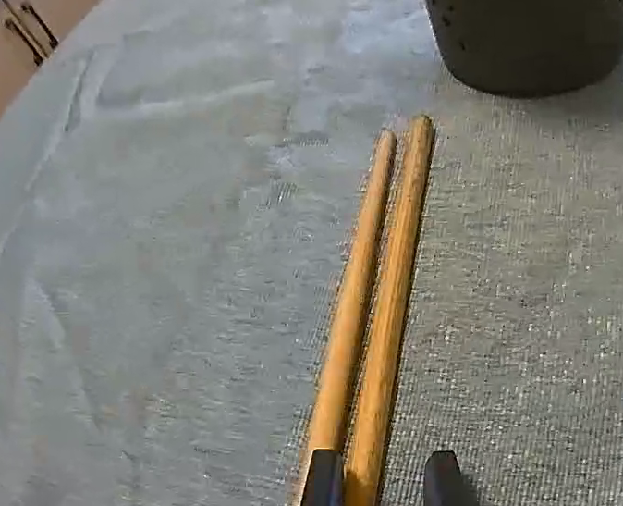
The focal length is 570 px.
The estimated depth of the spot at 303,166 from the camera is 0.21 meters.
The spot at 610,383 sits 0.12 meters from the camera.
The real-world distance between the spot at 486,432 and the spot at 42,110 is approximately 0.37 meters.
